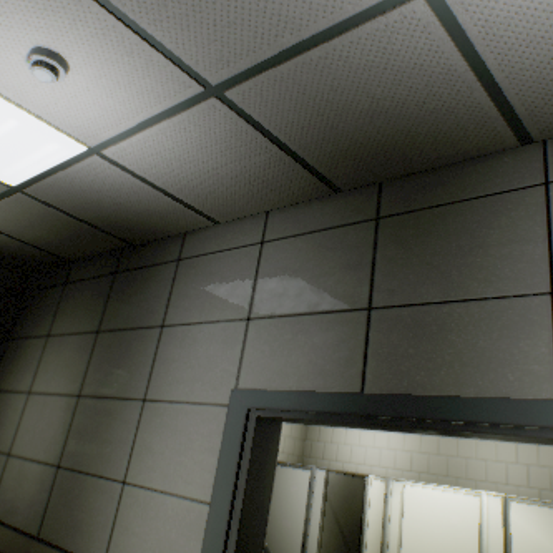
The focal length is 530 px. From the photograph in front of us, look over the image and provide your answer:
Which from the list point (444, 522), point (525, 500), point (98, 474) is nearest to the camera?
point (98, 474)

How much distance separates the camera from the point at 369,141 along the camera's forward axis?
97.0 inches

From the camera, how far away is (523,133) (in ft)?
7.40

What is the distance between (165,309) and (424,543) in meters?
3.95

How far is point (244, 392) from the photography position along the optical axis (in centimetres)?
287

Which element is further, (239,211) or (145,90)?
(239,211)

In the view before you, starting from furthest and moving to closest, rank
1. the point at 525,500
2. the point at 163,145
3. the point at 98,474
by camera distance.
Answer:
the point at 525,500, the point at 98,474, the point at 163,145

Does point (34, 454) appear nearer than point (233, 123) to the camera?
No

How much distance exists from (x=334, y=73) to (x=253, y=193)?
116cm

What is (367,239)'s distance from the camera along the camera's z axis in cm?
273

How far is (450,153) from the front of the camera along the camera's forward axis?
2.45 meters

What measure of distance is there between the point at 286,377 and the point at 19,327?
11.5ft

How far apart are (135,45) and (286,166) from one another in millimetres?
995

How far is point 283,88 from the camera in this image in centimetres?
220

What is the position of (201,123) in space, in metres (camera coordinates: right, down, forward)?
(-0.36, -0.75, 2.53)

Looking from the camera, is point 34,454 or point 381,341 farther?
point 34,454

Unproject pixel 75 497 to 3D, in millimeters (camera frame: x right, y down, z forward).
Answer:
(-1311, 1424, 3582)

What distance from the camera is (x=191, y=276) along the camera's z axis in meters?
3.62

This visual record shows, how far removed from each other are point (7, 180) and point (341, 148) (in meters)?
2.29

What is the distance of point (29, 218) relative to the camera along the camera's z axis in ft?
13.3

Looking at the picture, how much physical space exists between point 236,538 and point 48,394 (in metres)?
2.38

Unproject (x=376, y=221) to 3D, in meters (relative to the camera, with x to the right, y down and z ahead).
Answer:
(0.52, -0.29, 2.73)

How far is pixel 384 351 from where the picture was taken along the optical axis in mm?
2439
